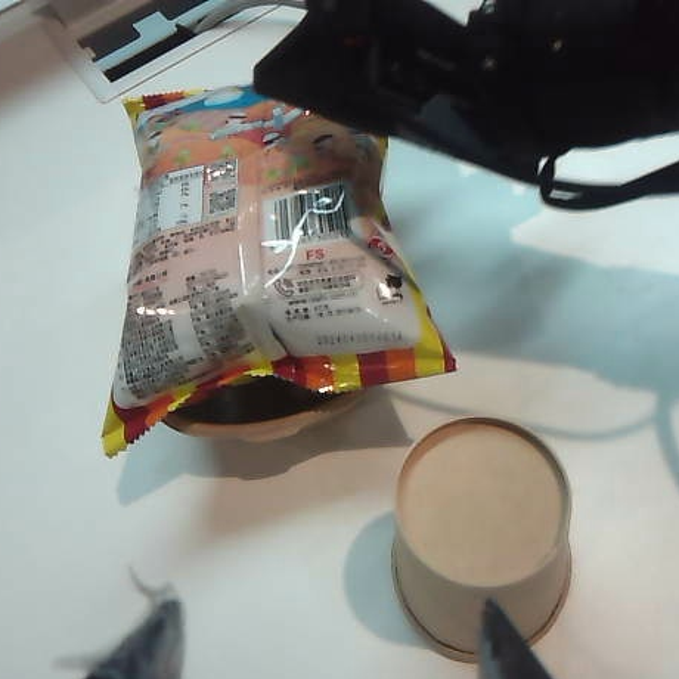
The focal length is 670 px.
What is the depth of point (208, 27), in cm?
47.9
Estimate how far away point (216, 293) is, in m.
0.249
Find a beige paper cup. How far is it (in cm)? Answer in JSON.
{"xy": [483, 493], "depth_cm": 20.5}
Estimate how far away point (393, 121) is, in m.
0.235
